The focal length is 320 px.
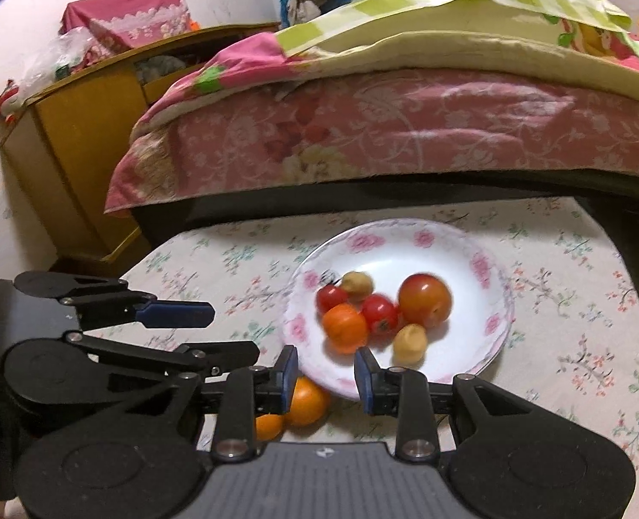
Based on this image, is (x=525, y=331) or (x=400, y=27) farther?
(x=400, y=27)

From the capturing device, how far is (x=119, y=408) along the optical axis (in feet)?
0.199

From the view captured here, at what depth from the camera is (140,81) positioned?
766mm

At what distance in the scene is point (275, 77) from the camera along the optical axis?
0.963 ft

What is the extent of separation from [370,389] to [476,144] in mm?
268

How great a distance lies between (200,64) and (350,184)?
3.290ft

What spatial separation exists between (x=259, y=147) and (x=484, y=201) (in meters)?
0.259

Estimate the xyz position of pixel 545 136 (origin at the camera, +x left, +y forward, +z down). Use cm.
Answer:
(-21.9, 23.6, -12.5)

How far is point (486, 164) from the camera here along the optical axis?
0.277 metres

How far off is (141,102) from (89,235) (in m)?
0.424

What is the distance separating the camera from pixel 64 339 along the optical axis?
0.360 feet

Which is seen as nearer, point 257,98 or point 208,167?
point 257,98

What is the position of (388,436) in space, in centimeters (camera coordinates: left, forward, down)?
(-4.6, 18.3, 11.6)

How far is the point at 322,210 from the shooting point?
0.380 metres

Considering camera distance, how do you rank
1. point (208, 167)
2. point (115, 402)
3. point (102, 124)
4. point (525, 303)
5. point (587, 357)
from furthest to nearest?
point (102, 124) > point (208, 167) > point (525, 303) > point (587, 357) > point (115, 402)

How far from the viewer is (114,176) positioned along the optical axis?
16.86 inches

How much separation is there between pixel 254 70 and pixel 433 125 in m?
0.193

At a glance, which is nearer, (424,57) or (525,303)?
(525,303)

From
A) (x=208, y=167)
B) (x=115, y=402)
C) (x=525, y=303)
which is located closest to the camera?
(x=115, y=402)

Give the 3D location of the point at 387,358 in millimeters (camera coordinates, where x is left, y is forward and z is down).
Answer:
(-50, 223, 73)

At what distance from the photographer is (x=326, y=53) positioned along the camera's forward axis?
0.276m

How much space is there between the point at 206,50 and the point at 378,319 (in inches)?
51.17

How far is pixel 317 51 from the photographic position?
276 millimetres
